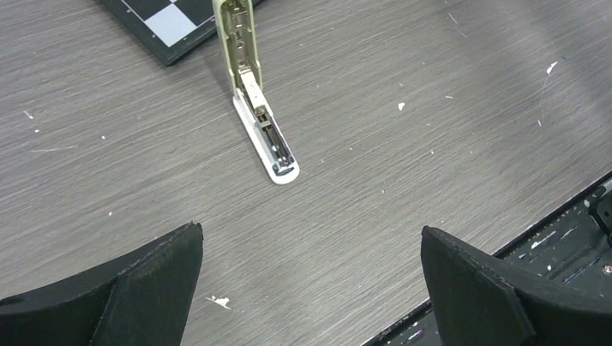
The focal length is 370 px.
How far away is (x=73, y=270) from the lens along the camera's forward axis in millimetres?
314

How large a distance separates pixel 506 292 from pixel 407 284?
0.988 ft

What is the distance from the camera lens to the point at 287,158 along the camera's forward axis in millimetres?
353

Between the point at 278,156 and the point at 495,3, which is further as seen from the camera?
the point at 495,3

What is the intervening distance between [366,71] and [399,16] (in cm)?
9.2

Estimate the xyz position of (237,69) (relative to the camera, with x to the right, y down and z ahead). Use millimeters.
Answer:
(-62, -93, 341)

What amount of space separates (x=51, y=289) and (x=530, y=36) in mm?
575

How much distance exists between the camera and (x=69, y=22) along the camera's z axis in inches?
14.70

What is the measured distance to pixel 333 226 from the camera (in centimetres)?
36.6

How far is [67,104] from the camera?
0.351 metres

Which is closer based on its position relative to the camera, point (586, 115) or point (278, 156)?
point (278, 156)

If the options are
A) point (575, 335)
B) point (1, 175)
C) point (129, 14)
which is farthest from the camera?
point (129, 14)

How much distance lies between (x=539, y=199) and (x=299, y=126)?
0.954 feet

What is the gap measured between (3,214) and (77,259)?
0.072 meters

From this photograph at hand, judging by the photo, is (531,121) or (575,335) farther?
(531,121)

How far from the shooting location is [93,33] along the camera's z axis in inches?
14.76

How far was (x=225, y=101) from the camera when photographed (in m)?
0.381

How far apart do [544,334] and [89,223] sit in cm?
35.1

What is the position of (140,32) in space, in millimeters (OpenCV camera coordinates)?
(-159, -135, 363)

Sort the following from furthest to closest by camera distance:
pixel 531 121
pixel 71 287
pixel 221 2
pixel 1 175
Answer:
pixel 531 121
pixel 1 175
pixel 221 2
pixel 71 287

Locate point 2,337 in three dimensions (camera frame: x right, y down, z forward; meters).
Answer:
(-0.045, 0.024, 0.055)

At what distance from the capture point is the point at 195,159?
14.13 inches

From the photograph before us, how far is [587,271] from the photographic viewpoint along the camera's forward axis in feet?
1.309
